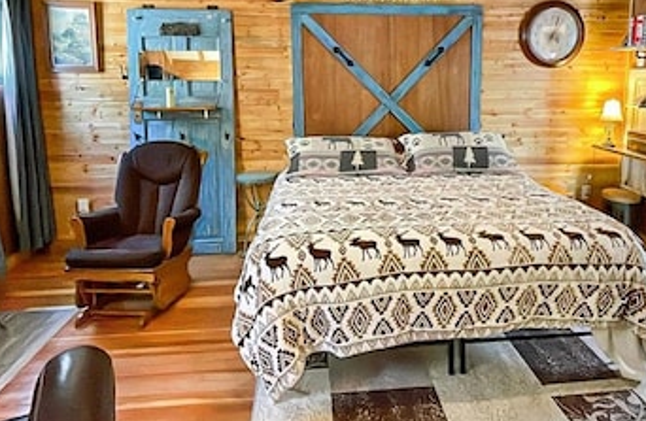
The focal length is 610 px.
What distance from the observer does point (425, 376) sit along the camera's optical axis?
3.08m

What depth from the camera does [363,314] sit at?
285 centimetres

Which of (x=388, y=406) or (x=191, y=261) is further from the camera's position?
(x=191, y=261)

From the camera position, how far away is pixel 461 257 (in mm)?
2861

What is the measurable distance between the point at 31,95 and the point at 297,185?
2.39m

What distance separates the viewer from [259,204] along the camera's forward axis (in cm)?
543

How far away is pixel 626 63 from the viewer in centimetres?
548

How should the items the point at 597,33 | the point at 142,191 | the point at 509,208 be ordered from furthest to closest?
1. the point at 597,33
2. the point at 142,191
3. the point at 509,208

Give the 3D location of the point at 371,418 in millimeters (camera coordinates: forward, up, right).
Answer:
(2732, -923, 221)

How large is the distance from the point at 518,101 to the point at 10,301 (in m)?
4.38

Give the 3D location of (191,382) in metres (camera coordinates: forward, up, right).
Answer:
(3.11, -0.85, -0.64)

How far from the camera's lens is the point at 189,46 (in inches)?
205

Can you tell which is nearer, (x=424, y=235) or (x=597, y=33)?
(x=424, y=235)

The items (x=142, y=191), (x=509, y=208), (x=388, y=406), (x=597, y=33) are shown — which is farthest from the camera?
(x=597, y=33)

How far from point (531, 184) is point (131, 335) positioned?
2775 mm

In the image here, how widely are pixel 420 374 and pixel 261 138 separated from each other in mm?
2938

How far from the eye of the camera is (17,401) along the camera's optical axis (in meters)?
3.00

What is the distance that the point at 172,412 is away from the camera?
2837 millimetres

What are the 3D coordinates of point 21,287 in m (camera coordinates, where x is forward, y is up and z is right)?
(4.52, -0.54, -2.12)

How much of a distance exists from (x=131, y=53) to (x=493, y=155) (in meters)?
3.10

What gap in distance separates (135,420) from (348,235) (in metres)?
1.26

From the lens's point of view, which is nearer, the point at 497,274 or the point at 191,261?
the point at 497,274

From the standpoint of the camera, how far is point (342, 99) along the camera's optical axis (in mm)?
5404
